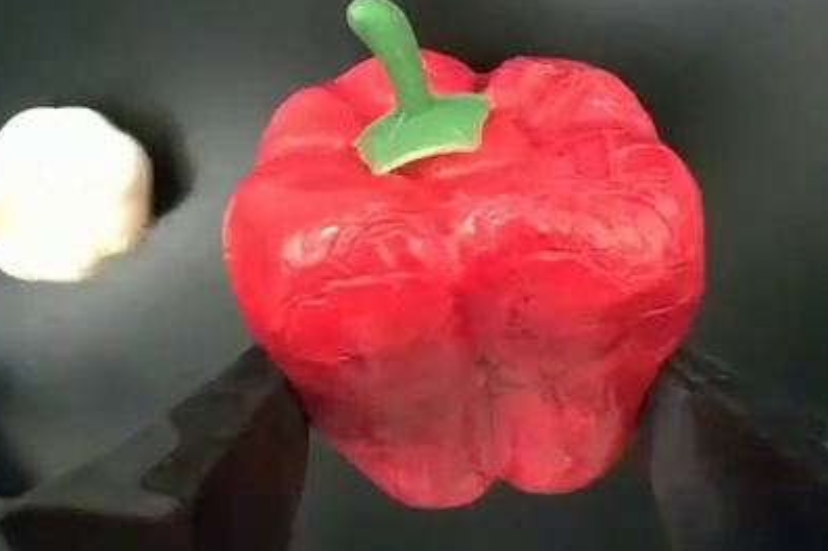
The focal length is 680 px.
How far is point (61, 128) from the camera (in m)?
0.149
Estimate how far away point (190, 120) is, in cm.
15.6
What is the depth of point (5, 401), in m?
0.193
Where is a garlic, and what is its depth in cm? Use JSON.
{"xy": [51, 195], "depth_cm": 14.8}
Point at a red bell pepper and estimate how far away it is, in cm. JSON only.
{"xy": [468, 278], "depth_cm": 8.0}
